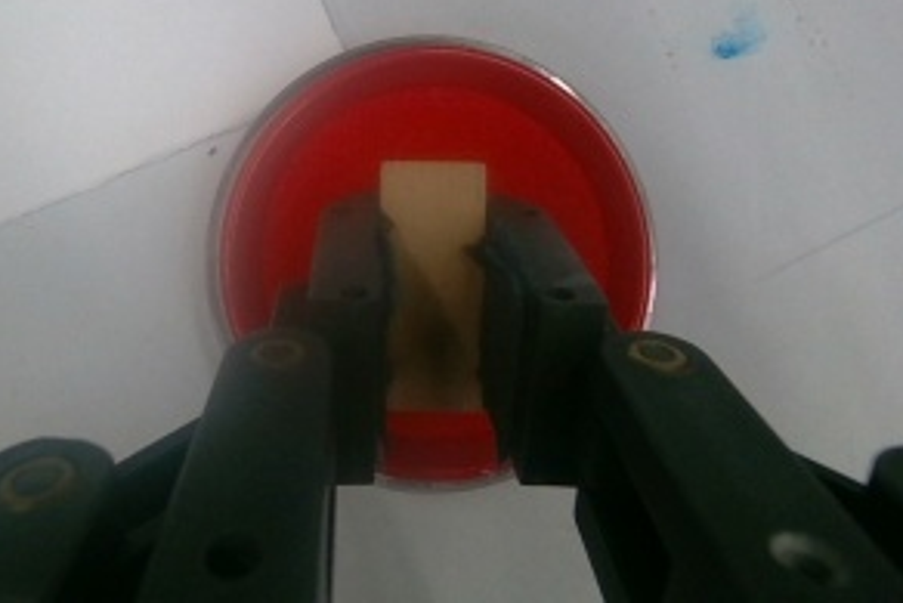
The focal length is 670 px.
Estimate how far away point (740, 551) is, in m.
0.05
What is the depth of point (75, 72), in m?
0.12
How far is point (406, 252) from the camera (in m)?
0.10
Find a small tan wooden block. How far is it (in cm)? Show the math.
Pixel: (431, 193)
Edge pixels: (434, 162), (434, 409)
Size in pixels = 409 − 162 = 247 px
True size ≈ 3.6 cm
Distance = focal length × true size / size in pixels = 670 × 3.6 / 247 = 9.8 cm
